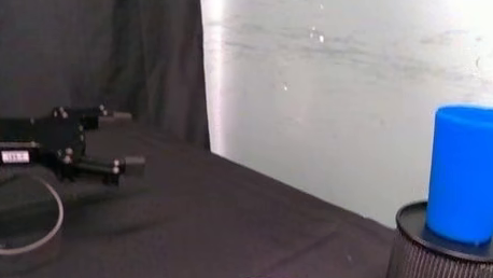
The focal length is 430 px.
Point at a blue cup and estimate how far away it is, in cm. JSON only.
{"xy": [481, 144], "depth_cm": 25.0}
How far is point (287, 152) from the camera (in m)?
0.999
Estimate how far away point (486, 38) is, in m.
0.633
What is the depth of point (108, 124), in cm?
45.0
